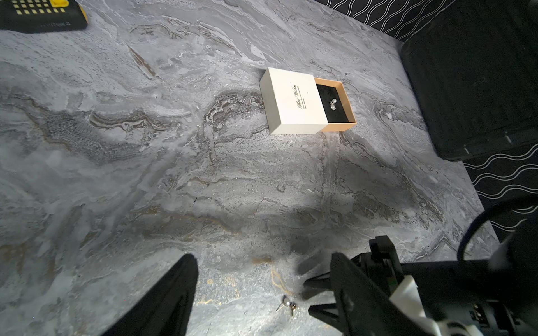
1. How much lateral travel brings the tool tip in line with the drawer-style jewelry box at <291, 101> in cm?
Right by 4.1 centimetres.
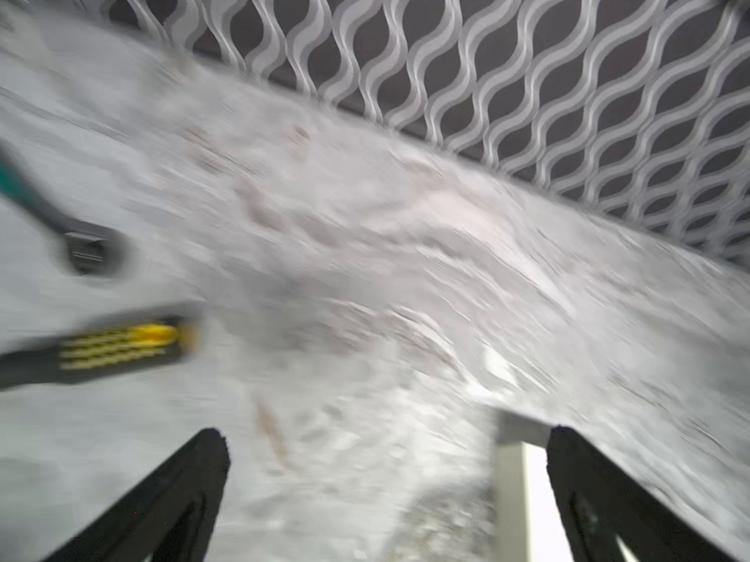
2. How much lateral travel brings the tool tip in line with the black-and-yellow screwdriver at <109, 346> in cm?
Left by 15.6 centimetres.
